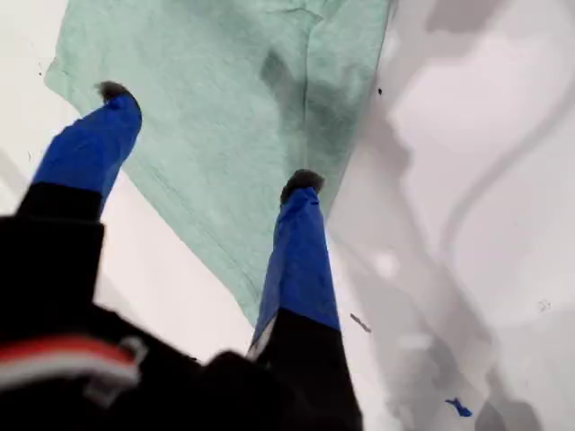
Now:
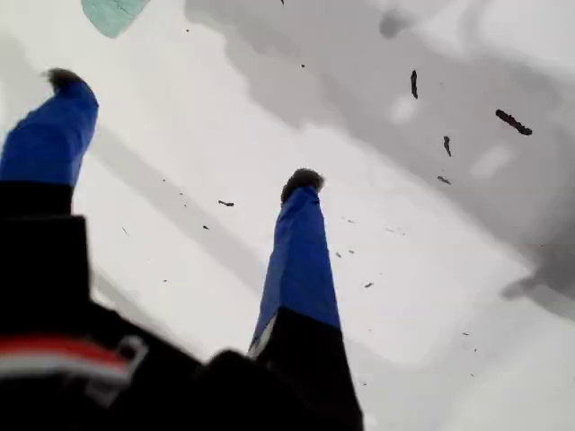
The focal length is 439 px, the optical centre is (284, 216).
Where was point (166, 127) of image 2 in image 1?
[158, 285]
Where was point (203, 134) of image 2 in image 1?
[182, 292]
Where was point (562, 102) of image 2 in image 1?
[385, 302]
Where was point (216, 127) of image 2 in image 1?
[191, 289]
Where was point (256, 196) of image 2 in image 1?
[211, 340]
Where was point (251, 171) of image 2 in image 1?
[210, 322]
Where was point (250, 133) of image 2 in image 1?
[212, 296]
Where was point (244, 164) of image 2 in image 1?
[206, 317]
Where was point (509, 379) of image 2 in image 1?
out of view
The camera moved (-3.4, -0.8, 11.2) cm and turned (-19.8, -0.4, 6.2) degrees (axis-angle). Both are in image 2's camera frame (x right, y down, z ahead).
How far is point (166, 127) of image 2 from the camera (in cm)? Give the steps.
Match in image 1: (158, 285)
Lens distortion: small
With the camera's turn undone = (158, 285) rotated by (19.8, 0.4, -6.2) degrees = (161, 145)
Shift in y = 145 - 127 = 18 px
Pixels from centre = 145 - 216 = -71 px
Depth = (focal length · move down - pixels from centre · move ahead) / shift = (439 · (-0.8) - (-71) · 11.2) / 18 = (-351.2 - (-795.2)) / 18 = 444 / 18 = 24.7 cm
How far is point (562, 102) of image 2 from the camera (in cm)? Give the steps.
Match in image 1: (385, 302)
Lens distortion: small
With the camera's turn undone = (385, 302) rotated by (19.8, 0.4, -6.2) degrees = (388, 137)
Shift in x = 388 - 562 = -174 px
Pixels from centre = 388 - 284 = 104 px
Depth = (focal length · move right - pixels from centre · move ahead) / shift = (439 · (-3.4) - 104 · 11.2) / (-174) = (-1492.6 - 1164.8) / (-174) = -2657.4 / (-174) = 15.3 cm
